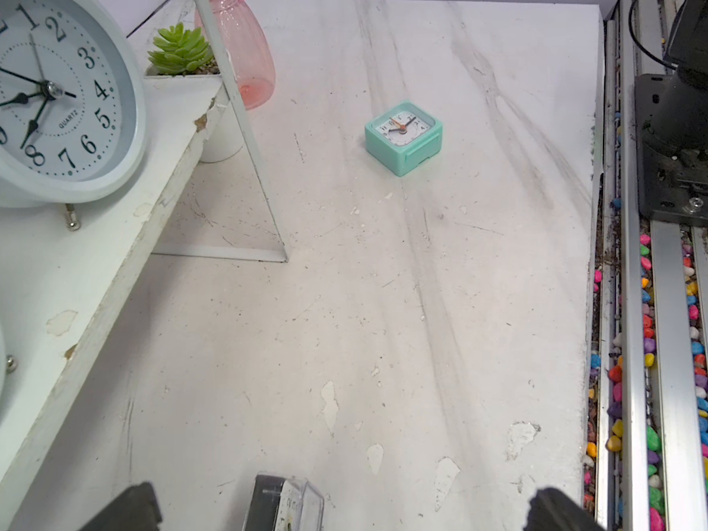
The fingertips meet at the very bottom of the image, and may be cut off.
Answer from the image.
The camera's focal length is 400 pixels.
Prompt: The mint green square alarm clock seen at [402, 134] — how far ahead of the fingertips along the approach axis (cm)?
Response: 37.2 centimetres

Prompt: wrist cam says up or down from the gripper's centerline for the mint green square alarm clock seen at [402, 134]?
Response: up

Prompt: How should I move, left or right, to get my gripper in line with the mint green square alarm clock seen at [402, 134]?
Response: right

